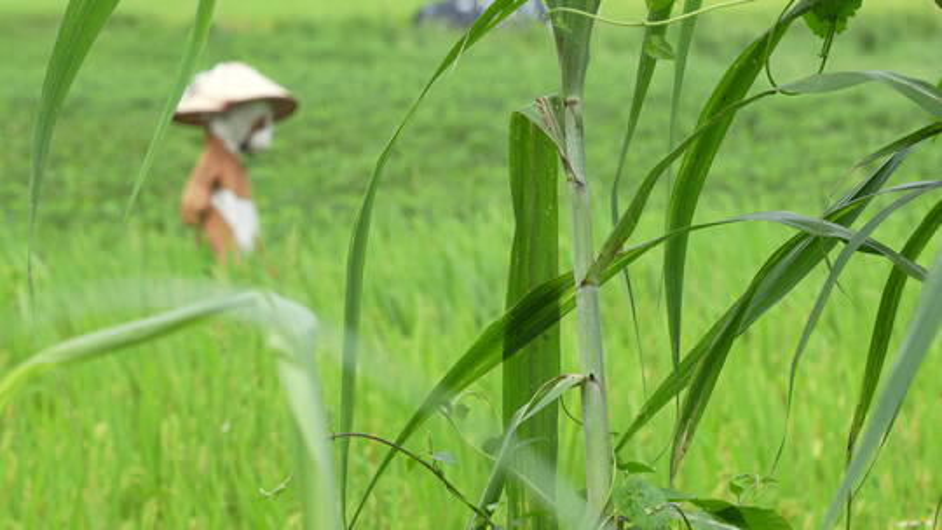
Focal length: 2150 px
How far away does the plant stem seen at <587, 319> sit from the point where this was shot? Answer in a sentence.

The depth is 1.88 m.

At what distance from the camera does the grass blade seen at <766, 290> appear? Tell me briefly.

Close to 1.99 m.

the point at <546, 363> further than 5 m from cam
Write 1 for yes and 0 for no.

0

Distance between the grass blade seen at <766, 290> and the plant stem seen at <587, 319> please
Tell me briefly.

0.20 m or so.

